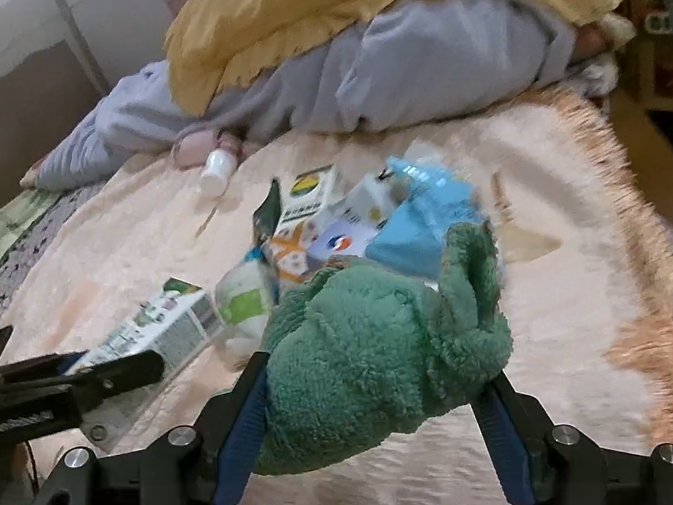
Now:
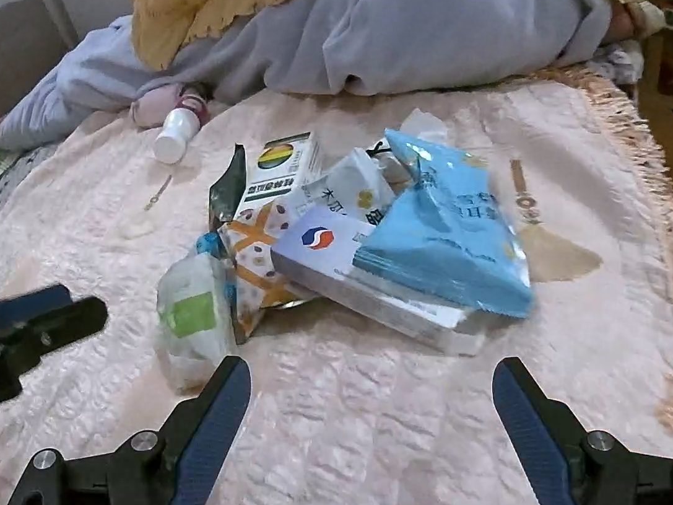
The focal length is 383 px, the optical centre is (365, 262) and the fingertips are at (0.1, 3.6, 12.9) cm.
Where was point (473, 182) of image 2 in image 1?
[459, 193]
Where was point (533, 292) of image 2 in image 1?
[504, 271]
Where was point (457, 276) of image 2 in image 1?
[441, 260]
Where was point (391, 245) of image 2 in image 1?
[392, 242]
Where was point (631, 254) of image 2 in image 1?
[589, 237]
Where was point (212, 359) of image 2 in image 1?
[258, 339]
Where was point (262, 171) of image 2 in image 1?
[295, 198]
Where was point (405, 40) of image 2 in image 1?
[401, 84]
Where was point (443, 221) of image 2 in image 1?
[428, 222]
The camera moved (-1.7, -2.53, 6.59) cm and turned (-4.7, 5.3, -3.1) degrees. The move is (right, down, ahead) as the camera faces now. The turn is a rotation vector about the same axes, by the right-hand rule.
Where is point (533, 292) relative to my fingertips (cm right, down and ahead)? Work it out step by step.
Match in image 1: (504, 271)
Lens distortion: small
With the camera's turn undone = (504, 271) rotated by (4.7, -5.3, 3.1) degrees = (465, 246)
Parallax in x = 465 − 533 = -68 px
Pixels from centre = 465 − 365 = 100 px
Depth = (focal length × move right − pixels from centre × move ahead) ÷ parallax = (383 × (-1.7) − 100 × 6.59) ÷ (-68) = (-651.1 − 659) ÷ (-68) = -1310.1 ÷ (-68) = 19.3 cm
Right of the camera ≈ 9.1 cm
Down from the camera ≈ 1.6 cm
From the fingertips = (right, down, depth) − fingertips = (9.1, 1.6, 19.3) − (0.1, 3.6, 12.9) = (9.0, -2.0, 6.4) cm
Between the fingers? no
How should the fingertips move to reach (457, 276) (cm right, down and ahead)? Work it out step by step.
Match in image 1: (441, 260)
Lens distortion: small
With the camera's turn undone = (441, 260) rotated by (4.7, -5.3, 3.1) degrees = (406, 232)
Parallax in x = 406 − 457 = -51 px
Pixels from centre = 406 − 365 = 41 px
Depth = (focal length × move right − pixels from centre × move ahead) ÷ parallax = (383 × (-1.7) − 41 × 6.59) ÷ (-51) = (-651.1 − 270.19) ÷ (-51) = -921.29 ÷ (-51) = 18.1 cm
Right of the camera = (x − centre x) × depth ÷ focal length = (457 − 365) × 18.1 ÷ 383 = 4.3 cm
Down from the camera = (y − centre y) × depth ÷ focal length = (276 − 262) × 18.1 ÷ 383 = 0.7 cm
From the fingertips = (right, down, depth) − fingertips = (4.3, 0.7, 18.1) − (0.1, 3.6, 12.9) = (4.2, -2.9, 5.2) cm
Between the fingers? no
